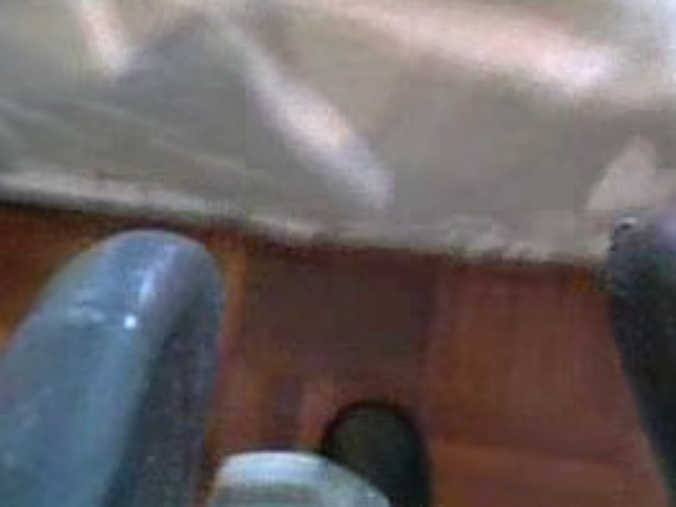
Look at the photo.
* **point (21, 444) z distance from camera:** 64mm
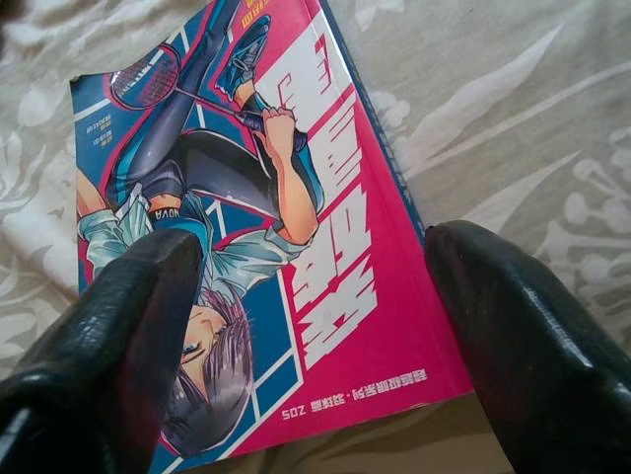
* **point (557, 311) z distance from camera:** 60mm
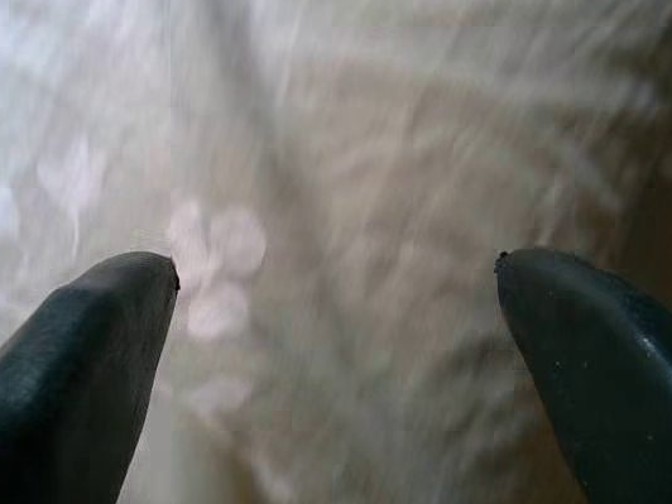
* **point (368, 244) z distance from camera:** 147mm
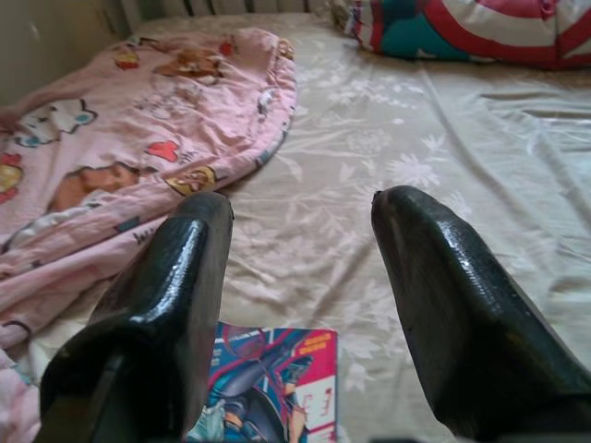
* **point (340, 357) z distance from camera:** 388mm
